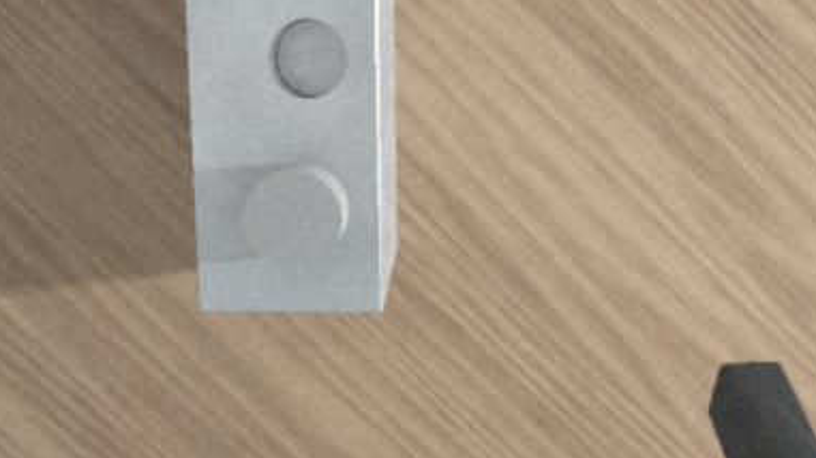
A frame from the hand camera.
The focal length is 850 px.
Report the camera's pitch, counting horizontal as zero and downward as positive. Approx. 77°
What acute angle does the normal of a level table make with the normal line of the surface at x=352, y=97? Approx. 0°
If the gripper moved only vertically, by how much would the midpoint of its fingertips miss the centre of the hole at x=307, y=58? Approx. 2 inches
